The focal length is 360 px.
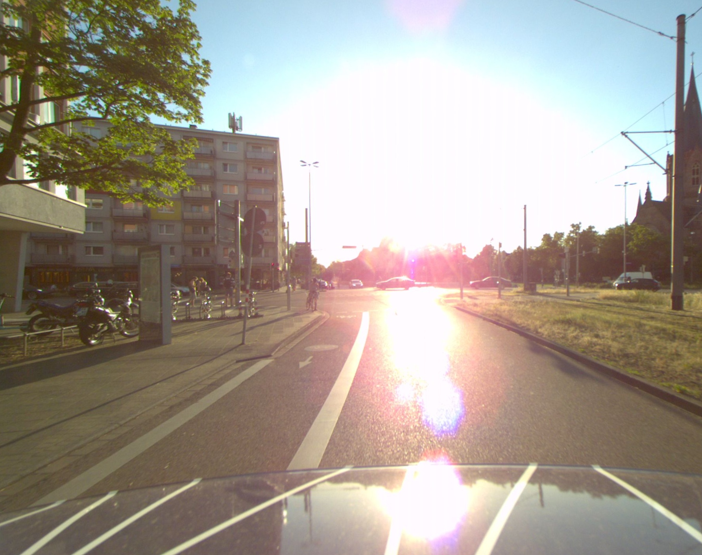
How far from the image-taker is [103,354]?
29.9 feet

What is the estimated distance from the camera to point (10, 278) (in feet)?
68.3

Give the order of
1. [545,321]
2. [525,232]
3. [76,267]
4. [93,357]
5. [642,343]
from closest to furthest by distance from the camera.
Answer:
[642,343] → [93,357] → [545,321] → [525,232] → [76,267]

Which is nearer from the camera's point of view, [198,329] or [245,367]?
[245,367]

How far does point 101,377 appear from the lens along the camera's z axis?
7038mm

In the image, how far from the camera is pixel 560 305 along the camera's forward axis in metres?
16.1

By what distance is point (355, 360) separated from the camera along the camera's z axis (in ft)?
24.1

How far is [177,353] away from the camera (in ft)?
28.5

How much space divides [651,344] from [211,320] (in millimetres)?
14301

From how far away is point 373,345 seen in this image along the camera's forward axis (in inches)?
346

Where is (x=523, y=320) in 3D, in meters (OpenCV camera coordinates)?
(5.14, 1.29, 9.82)

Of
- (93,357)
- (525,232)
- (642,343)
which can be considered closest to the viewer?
(642,343)

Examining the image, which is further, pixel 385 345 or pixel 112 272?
pixel 112 272

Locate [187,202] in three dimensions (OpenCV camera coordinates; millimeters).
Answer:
(-20665, -9817, 51940)

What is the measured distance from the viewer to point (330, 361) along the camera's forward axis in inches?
291

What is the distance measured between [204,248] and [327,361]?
158 feet

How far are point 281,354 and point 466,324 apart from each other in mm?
5987

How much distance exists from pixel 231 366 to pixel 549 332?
24.4 ft

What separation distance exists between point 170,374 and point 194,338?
4.00m

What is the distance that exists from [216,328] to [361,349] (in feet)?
21.1

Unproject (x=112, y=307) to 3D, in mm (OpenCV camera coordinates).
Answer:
(-5637, 746, 9934)

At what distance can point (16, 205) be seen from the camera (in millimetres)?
16983

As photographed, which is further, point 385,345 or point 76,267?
point 76,267
